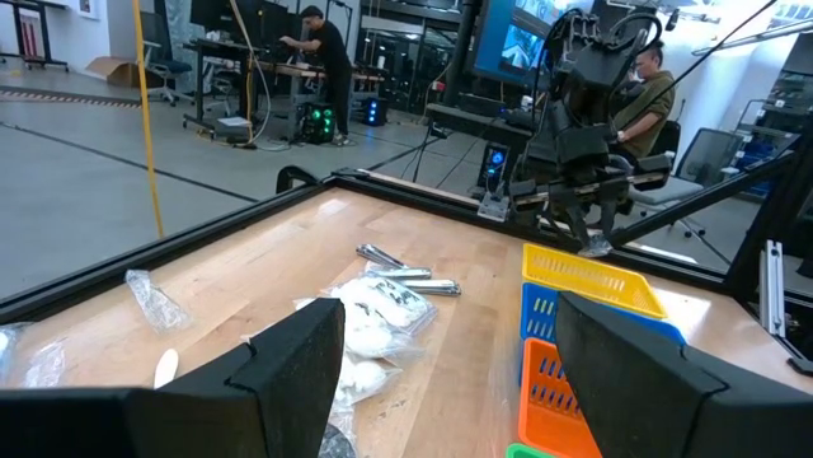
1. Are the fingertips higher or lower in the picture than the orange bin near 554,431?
The fingertips are higher in the picture.
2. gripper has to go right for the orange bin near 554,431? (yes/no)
Yes.
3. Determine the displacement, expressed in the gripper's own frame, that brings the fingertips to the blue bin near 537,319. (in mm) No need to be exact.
Move 123 millimeters right, 176 millimeters down and 277 millimeters forward.
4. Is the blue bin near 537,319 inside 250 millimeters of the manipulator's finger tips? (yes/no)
No.
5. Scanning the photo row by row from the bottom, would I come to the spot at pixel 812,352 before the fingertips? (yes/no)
Yes.
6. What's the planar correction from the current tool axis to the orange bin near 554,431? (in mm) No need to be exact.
You'd move 105 millimeters right and 206 millimeters down.
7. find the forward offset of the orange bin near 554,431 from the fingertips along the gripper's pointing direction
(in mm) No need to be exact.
Roughly 158 millimeters ahead of the tips.
